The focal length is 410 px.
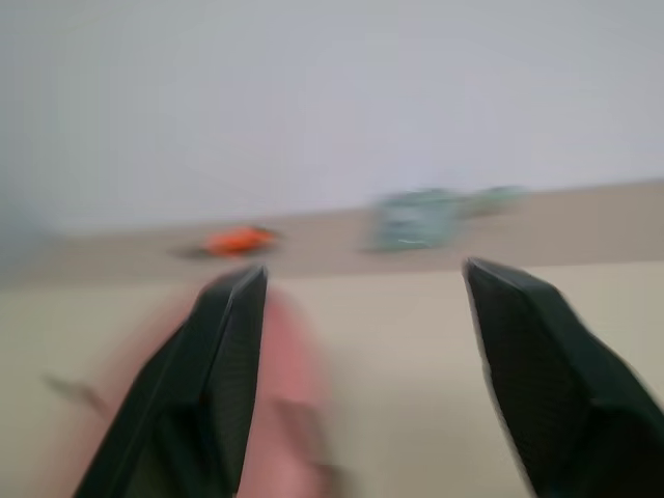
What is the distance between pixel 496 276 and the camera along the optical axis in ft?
0.27

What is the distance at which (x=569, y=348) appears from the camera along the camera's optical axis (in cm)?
6.2

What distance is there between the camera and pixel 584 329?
66mm

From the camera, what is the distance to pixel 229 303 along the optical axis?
0.233 ft

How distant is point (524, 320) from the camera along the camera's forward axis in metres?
0.07

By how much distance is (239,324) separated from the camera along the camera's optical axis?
73mm

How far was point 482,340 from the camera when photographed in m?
0.09

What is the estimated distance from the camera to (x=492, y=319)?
8.5 centimetres

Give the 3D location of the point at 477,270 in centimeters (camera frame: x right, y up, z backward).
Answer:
(3.5, -0.5, -9.4)

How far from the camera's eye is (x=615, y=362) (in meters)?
0.06

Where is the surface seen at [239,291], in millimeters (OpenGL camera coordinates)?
(-16, -8, -75)
